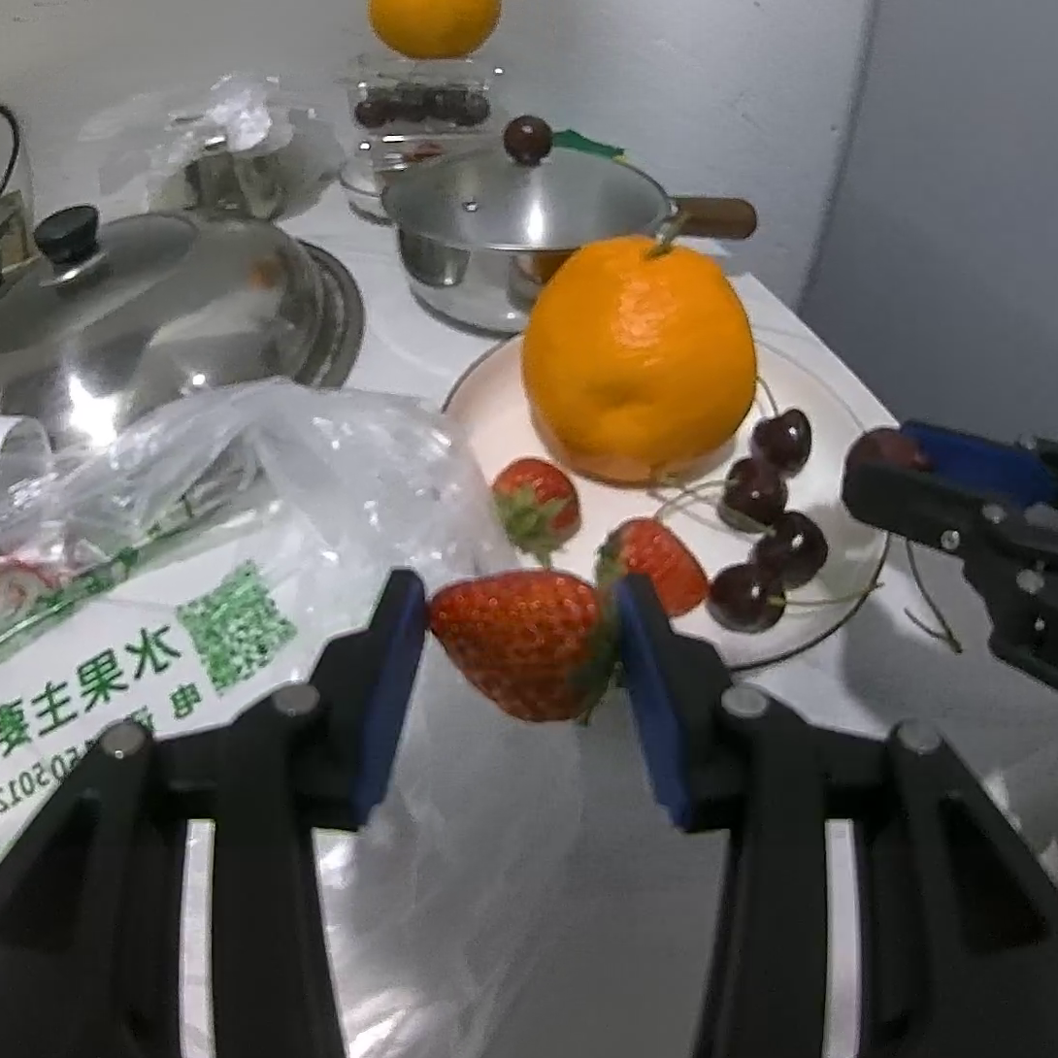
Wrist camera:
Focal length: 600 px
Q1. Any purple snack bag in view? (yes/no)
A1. no

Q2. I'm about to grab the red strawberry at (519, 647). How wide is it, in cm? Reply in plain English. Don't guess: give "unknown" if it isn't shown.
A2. The width of the red strawberry at (519, 647) is 3.3 cm.

